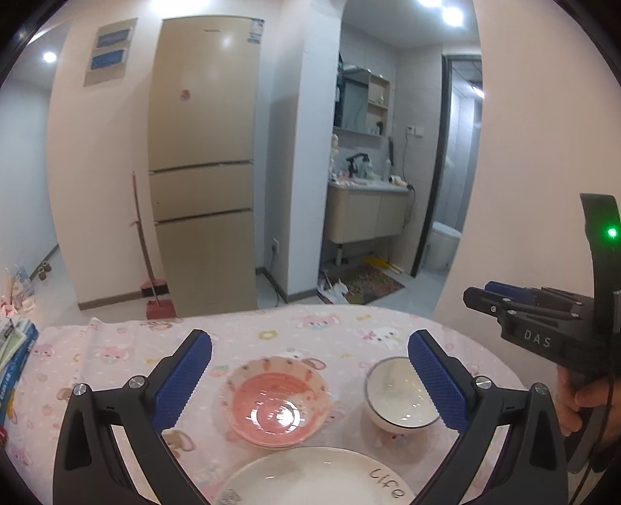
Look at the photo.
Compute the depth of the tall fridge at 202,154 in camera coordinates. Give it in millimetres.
936 mm.
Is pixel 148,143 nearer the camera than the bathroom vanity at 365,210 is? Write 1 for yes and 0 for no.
1
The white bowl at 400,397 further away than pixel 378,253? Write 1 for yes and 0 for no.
0
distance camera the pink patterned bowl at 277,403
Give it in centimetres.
27.0 cm.
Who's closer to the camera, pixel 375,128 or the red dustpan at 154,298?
The red dustpan at 154,298.
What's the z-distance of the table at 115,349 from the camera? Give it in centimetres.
30.9 cm.
